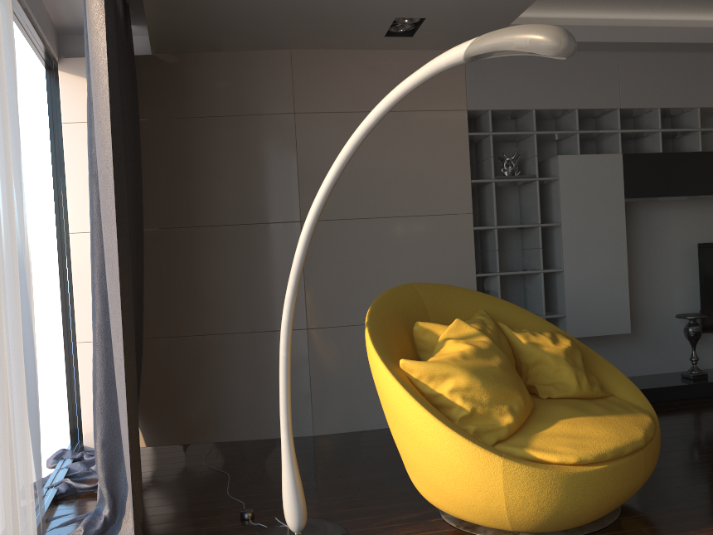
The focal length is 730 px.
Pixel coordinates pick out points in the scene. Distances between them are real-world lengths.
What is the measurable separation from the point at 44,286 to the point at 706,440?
3730mm

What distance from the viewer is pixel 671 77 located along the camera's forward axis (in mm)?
5114

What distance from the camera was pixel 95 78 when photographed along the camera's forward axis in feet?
9.26

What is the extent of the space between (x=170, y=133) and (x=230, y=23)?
90 cm

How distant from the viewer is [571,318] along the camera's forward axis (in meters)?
5.01

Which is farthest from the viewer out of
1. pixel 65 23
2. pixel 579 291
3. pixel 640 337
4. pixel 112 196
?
pixel 640 337

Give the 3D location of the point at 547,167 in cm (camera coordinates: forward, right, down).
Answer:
(518, 138, -72)

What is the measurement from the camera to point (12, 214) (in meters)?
2.77

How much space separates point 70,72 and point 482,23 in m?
2.60

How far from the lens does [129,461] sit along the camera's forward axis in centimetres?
277

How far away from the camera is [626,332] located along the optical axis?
507 centimetres

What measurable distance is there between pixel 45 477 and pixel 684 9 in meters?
4.76

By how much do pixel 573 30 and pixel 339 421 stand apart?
3020 millimetres

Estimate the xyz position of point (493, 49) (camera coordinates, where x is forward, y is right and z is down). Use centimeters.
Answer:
(207, 39, -62)

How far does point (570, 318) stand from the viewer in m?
5.01

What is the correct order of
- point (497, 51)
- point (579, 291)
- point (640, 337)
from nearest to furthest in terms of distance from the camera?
point (497, 51)
point (579, 291)
point (640, 337)

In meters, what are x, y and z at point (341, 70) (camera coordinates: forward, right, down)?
(4.78, -0.10, -1.28)

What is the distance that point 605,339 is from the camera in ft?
17.9

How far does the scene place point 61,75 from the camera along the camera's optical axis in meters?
4.77

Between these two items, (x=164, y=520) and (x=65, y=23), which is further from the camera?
(x=65, y=23)

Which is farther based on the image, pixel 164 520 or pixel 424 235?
pixel 424 235

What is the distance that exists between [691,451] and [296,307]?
98.2 inches
